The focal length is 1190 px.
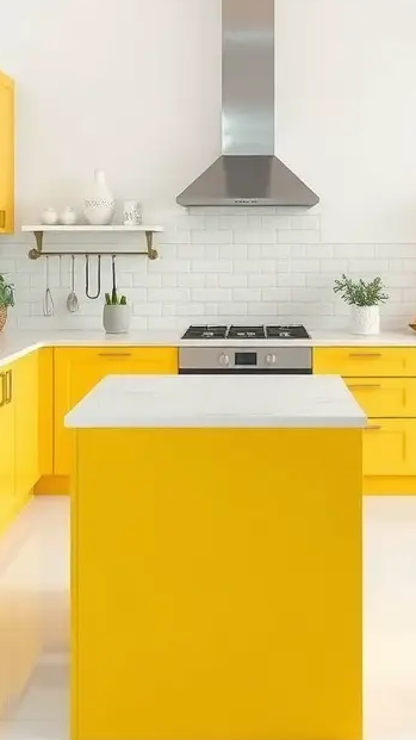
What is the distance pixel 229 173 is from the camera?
646 cm

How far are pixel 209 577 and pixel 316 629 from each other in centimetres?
33

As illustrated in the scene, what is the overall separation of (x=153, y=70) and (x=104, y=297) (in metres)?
1.32

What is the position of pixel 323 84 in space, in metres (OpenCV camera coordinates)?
(0.66, -1.63, 6.70)

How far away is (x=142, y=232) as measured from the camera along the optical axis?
6.81 m

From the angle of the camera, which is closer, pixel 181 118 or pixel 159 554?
pixel 159 554

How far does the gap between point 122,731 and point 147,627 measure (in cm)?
29

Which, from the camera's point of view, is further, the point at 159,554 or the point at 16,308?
the point at 16,308

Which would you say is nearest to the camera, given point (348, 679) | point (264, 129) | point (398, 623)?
point (348, 679)

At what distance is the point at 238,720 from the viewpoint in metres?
3.35

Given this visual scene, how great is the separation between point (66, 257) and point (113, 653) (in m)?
3.78

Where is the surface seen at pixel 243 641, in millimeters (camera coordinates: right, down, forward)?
(99, 744, 3337)

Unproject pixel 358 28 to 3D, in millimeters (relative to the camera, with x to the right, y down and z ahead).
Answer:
(853, -1942, 6661)

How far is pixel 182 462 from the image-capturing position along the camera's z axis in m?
3.32

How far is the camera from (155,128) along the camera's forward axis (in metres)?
6.74

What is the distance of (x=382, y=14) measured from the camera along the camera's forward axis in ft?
21.8

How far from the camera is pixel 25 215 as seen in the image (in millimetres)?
6816

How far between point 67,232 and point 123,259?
0.35 metres

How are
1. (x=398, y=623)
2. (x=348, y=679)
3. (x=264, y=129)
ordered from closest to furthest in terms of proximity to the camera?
(x=348, y=679), (x=398, y=623), (x=264, y=129)

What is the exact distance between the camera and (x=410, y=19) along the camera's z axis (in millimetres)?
6645

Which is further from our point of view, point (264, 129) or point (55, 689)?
point (264, 129)

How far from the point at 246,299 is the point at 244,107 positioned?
1.09 m

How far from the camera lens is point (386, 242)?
6.77 m
